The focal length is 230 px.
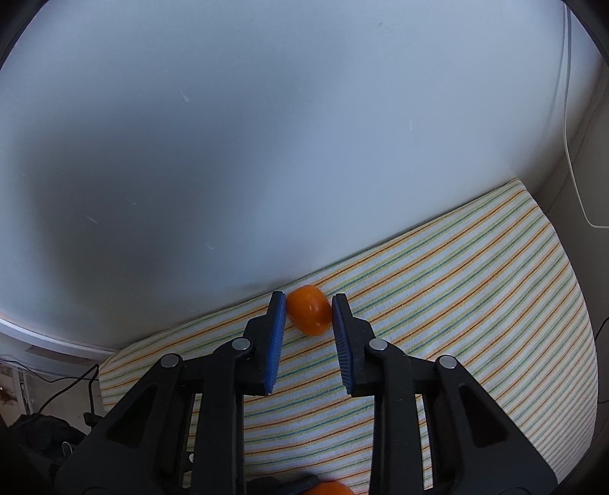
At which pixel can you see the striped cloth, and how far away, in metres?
(457,324), 0.096 metres

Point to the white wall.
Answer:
(267, 152)

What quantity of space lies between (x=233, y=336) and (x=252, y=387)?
0.196 feet

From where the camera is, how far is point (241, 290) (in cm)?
12.9

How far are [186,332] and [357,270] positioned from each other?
0.371 ft

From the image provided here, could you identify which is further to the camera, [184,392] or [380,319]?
[380,319]

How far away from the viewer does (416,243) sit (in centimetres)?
11.9

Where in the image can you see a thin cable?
(566, 152)

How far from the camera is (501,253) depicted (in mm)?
102

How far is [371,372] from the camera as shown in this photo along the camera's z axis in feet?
0.226

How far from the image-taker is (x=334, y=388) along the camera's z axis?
0.099m

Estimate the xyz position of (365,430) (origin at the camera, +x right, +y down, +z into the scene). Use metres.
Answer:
(0.030, 0.093, 0.085)

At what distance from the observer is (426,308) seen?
0.104 metres

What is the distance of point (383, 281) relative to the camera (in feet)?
0.378

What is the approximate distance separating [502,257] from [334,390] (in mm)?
119

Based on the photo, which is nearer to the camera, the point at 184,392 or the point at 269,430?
the point at 184,392

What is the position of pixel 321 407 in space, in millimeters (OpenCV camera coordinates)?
(8, 83, 95)

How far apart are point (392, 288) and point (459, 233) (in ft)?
0.171

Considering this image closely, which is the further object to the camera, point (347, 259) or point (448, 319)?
point (347, 259)

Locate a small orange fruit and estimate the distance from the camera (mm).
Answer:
[308, 314], 113 mm

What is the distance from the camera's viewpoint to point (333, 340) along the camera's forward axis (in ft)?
0.361
